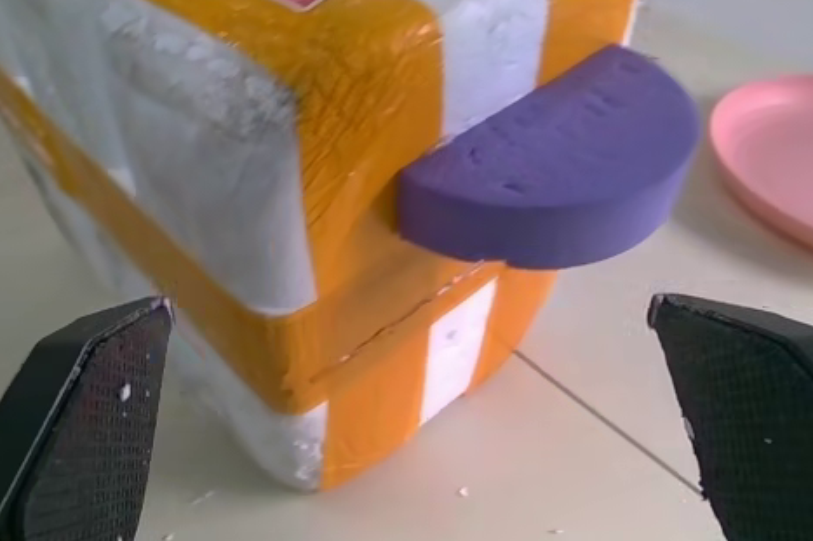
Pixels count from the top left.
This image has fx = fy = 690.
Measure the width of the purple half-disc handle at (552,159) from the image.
The breadth of the purple half-disc handle at (552,159) is about 4.7 centimeters.
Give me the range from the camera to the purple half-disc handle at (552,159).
The estimated depth of the purple half-disc handle at (552,159) from the camera is 17.0 centimeters.
